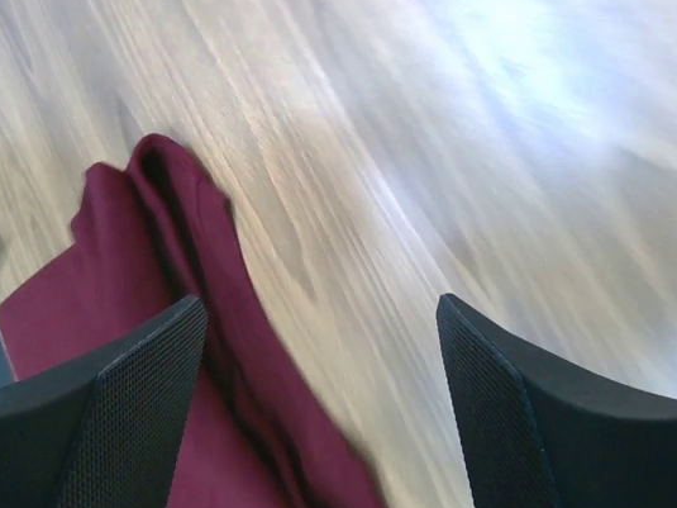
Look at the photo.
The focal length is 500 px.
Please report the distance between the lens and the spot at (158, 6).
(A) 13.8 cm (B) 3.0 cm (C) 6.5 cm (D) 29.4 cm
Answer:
D
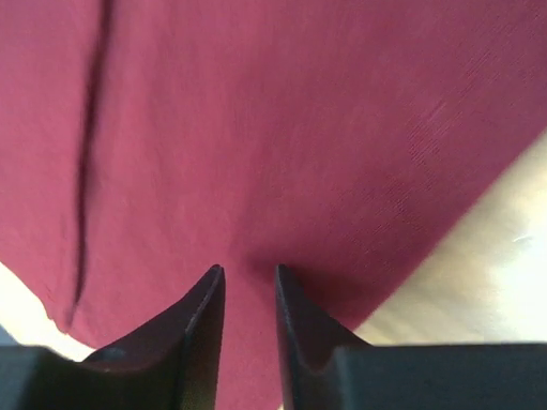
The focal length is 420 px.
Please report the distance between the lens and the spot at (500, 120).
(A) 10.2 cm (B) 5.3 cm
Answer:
A
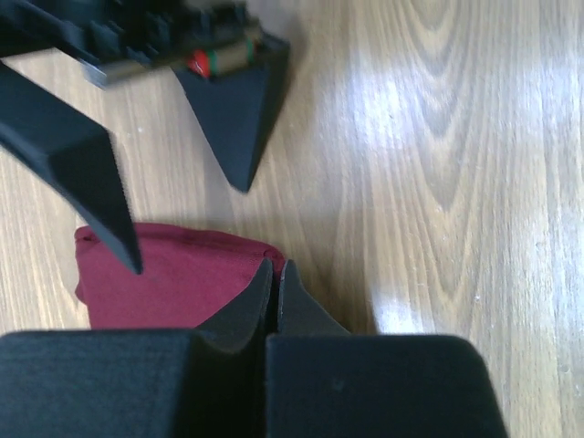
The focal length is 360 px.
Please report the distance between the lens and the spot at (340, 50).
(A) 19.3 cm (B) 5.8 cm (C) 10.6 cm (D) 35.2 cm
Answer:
A
